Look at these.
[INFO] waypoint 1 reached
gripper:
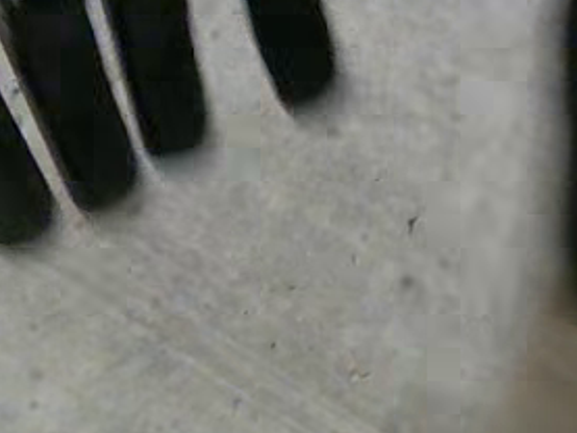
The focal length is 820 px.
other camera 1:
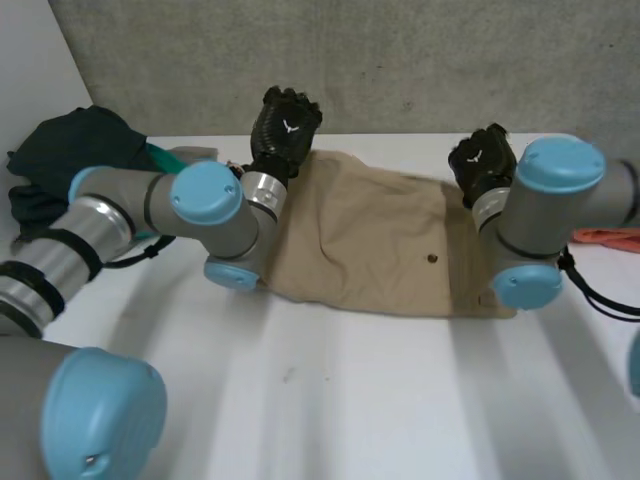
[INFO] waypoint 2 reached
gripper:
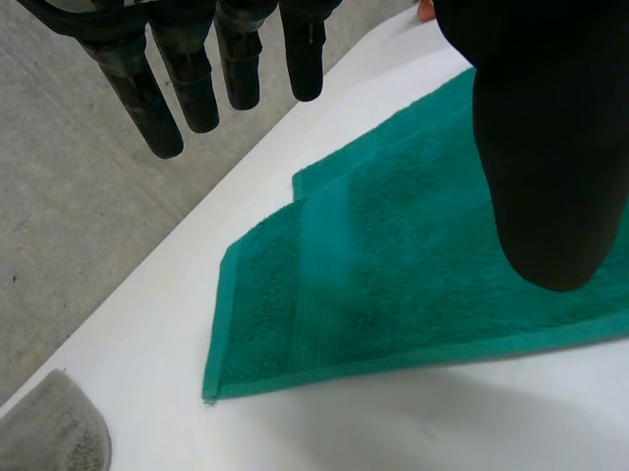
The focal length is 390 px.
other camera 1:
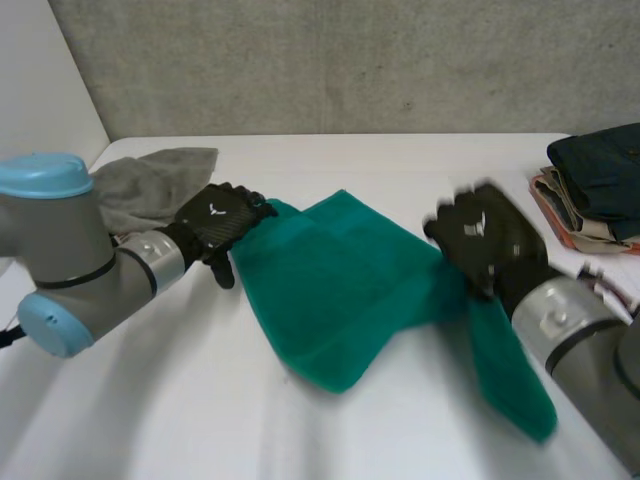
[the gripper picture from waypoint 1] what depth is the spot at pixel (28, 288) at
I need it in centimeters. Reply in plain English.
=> Roughly 47.6 centimetres.
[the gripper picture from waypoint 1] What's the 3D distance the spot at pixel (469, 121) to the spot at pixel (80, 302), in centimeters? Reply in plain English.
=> Just about 28.0 centimetres.
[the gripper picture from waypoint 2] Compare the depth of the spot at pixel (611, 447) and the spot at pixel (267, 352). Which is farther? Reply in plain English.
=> The spot at pixel (267, 352) is the more distant one.
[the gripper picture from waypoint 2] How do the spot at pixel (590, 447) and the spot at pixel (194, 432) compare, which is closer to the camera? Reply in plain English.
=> the spot at pixel (590, 447)
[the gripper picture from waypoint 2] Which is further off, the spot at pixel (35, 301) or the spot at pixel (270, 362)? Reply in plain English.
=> The spot at pixel (35, 301) sits farther back.
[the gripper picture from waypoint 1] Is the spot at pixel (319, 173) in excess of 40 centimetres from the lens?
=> Yes.
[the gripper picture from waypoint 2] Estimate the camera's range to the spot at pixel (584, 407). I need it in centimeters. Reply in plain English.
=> Maybe 13.6 centimetres.
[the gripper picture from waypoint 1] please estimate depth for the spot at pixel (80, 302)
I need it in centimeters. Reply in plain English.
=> That's 47.7 centimetres.
